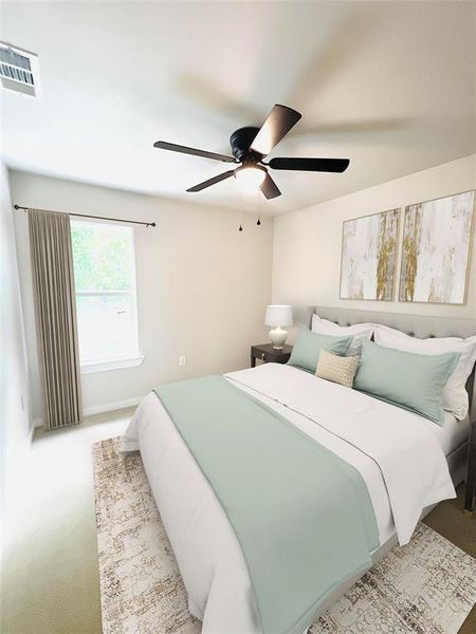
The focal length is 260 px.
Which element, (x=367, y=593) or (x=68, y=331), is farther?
(x=68, y=331)

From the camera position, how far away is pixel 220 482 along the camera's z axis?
3.89 feet

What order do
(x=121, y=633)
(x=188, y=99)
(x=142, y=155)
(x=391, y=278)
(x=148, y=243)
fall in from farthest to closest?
(x=148, y=243) → (x=391, y=278) → (x=142, y=155) → (x=188, y=99) → (x=121, y=633)

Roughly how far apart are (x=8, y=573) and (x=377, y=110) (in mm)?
3259

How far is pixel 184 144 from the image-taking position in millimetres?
1896

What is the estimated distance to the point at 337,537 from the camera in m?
1.07

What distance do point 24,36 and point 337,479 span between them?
2.34 m

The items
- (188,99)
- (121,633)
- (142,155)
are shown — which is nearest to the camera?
(121,633)

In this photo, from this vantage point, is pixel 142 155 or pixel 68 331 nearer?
pixel 142 155

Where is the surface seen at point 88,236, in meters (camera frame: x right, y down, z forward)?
(-1.65, -0.89, 2.87)

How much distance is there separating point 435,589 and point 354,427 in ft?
2.64

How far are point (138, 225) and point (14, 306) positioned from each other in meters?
1.48

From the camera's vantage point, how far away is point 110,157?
2131 mm

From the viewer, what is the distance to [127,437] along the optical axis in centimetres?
219

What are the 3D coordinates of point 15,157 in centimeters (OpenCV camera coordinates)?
(-183, -131, 214)

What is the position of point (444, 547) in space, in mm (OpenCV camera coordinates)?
(1210, 1352, 1521)

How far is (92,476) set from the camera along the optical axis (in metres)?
2.06

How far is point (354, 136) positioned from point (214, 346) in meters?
2.80

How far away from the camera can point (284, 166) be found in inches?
63.8

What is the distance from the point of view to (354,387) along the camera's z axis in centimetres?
219

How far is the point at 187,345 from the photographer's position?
353 cm

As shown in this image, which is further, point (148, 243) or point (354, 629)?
point (148, 243)

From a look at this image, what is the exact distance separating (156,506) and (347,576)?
1.26 metres
